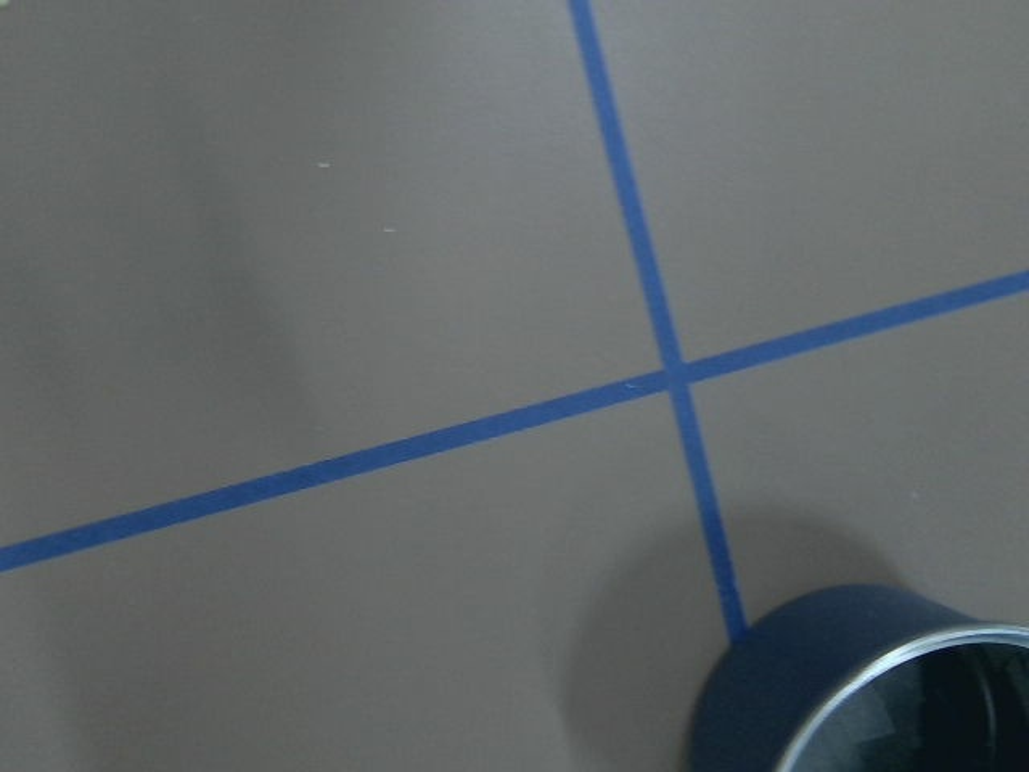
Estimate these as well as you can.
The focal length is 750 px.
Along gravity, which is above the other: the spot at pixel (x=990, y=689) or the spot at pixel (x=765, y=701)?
The spot at pixel (x=765, y=701)
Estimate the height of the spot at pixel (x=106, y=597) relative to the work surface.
0 millimeters
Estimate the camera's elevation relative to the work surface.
339 millimeters
